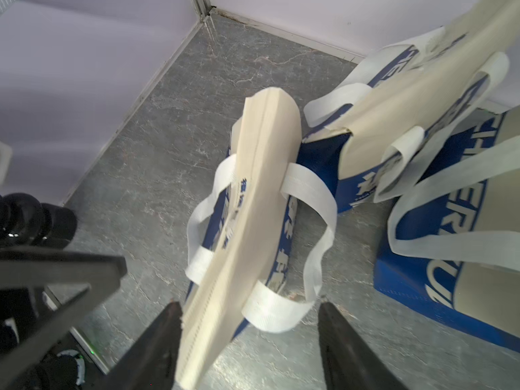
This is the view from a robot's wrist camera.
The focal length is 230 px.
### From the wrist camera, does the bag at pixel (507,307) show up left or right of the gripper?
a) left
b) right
b

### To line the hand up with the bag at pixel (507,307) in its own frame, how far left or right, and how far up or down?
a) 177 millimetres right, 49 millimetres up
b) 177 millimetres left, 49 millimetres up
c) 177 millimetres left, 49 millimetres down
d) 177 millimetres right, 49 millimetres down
d

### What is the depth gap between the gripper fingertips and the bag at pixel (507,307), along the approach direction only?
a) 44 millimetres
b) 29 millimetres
a

